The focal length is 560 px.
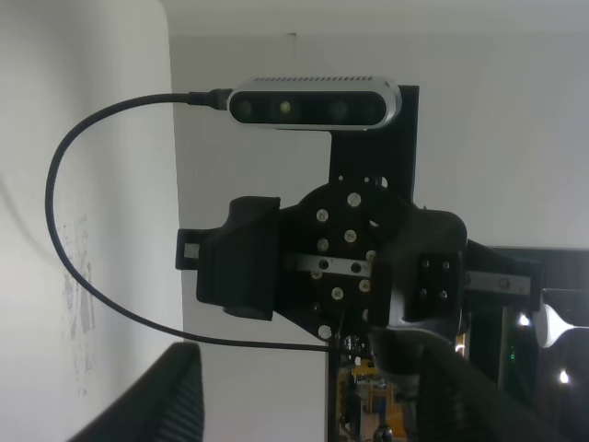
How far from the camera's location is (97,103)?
0.494 meters

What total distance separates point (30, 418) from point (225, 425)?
0.640 m

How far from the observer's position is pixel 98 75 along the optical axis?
0.493m

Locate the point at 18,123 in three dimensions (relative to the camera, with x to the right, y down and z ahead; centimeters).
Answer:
(-17.4, -6.0, 35.9)

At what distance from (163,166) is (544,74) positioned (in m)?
0.630

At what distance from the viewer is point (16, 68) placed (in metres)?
0.351

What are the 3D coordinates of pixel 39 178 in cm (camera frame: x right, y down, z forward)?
(-17.6, -2.7, 39.1)

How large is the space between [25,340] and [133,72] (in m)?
0.311

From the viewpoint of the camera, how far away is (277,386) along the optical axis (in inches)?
38.52

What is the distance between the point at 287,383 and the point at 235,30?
595 mm

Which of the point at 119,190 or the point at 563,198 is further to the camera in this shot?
the point at 563,198

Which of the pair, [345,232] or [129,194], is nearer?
[345,232]

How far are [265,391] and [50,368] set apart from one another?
0.598m

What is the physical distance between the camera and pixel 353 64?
36.36 inches

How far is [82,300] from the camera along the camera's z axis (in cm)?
48.6

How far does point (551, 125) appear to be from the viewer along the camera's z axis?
933 millimetres

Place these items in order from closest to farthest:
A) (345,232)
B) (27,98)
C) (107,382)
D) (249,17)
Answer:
1. (345,232)
2. (27,98)
3. (107,382)
4. (249,17)

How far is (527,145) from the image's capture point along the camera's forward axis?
940 millimetres

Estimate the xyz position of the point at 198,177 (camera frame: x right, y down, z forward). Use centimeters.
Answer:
(-15.4, -6.6, 91.4)

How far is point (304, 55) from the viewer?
36.28 inches

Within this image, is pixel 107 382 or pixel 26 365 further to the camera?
pixel 107 382

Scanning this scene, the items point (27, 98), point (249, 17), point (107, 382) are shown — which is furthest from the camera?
point (249, 17)

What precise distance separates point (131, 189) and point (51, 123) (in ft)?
0.627
